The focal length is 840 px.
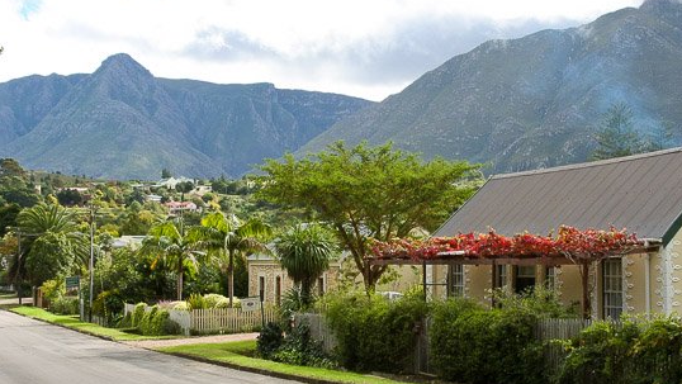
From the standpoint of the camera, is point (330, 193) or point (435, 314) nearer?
point (435, 314)

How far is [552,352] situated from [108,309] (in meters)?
35.8

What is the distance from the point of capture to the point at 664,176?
847 inches

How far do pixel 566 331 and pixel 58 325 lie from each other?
135 ft

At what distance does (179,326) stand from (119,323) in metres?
7.89

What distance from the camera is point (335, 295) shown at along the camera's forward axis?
2487 cm

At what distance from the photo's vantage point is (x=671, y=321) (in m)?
14.3

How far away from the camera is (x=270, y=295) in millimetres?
46631

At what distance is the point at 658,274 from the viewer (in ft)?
63.9

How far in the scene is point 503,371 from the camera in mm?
17429

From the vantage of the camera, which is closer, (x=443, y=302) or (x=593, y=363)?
(x=593, y=363)

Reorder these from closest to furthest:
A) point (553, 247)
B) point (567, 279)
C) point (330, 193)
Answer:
point (553, 247), point (567, 279), point (330, 193)

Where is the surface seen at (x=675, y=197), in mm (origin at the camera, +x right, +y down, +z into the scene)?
(8257, 126, 20457)

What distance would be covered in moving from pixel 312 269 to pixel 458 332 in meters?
12.0

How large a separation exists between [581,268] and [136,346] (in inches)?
779

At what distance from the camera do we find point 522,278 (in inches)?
972

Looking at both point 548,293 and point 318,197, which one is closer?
point 548,293

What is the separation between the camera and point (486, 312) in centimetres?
1831

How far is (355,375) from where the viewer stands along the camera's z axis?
2117cm

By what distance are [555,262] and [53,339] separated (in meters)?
27.1

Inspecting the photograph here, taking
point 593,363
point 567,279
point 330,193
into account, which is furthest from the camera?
point 330,193

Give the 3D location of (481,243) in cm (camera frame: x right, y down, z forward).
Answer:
(345, 128, 2060)

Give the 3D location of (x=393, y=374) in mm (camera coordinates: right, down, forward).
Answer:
(1337, 4628, 21298)
